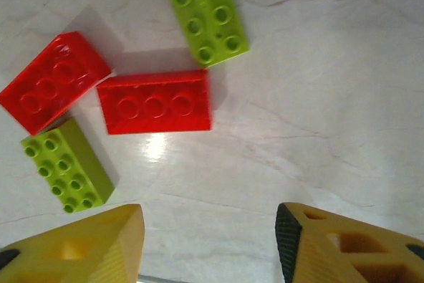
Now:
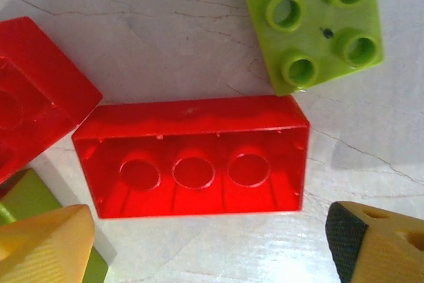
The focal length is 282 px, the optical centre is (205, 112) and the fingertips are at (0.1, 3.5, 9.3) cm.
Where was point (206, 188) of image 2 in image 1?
[161, 116]
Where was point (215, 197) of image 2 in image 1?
[166, 121]
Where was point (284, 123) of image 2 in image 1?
[196, 78]
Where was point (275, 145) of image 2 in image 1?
[193, 92]
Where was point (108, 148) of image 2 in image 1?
[113, 94]
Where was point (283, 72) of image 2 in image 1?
[196, 55]
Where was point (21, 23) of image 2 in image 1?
[74, 34]
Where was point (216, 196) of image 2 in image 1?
[166, 121]
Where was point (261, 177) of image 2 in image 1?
[188, 110]
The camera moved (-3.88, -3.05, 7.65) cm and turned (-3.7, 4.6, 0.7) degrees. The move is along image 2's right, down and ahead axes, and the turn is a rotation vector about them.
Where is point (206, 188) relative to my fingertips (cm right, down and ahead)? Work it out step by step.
Same point in image 1: (161, 116)
Lens distortion: small
Without the rotation = (161, 116) rotated by (3.7, -4.6, -0.7) degrees = (137, 98)
Parallax in y = 98 - 188 = -90 px
Pixels from centre = 98 - 112 = -14 px
Depth = (focal length · move down - pixels from centre · move ahead) / parallax = (282 · (-3.05) - (-14) · 7.65) / (-90) = (-860.1 - (-107.1)) / (-90) = -753 / (-90) = 8.4 cm
Right of the camera = (x - centre x) · depth / focal length = (206 - 205) · 8.4 / 282 = 0.0 cm
Down from the camera = (y - centre y) · depth / focal length = (188 - 112) · 8.4 / 282 = 2.3 cm
Offset = (right, down, depth) - fingertips = (0.0, 2.3, 8.4) - (0.1, 3.5, 9.3) = (-0.1, -1.2, -0.9) cm
Between the fingers? maybe
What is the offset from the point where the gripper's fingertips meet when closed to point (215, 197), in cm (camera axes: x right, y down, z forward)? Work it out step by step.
Same point in image 1: (166, 121)
Lens distortion: small
Without the rotation = (166, 121) rotated by (3.7, -4.6, -0.7) degrees = (143, 103)
Parallax in y = 103 - 197 = -94 px
Pixels from centre = 103 - 112 = -9 px
Depth = (focal length · move down - pixels from centre · move ahead) / parallax = (282 · (-3.05) - (-9) · 7.65) / (-94) = (-860.1 - (-68.85)) / (-94) = -791.25 / (-94) = 8.4 cm
Right of the camera = (x - centre x) · depth / focal length = (215 - 205) · 8.4 / 282 = 0.3 cm
Down from the camera = (y - centre y) · depth / focal length = (197 - 112) · 8.4 / 282 = 2.5 cm
Offset = (right, down, depth) - fingertips = (0.3, 2.5, 8.4) - (0.1, 3.5, 9.3) = (0.2, -1.0, -0.9) cm
Between the fingers? maybe
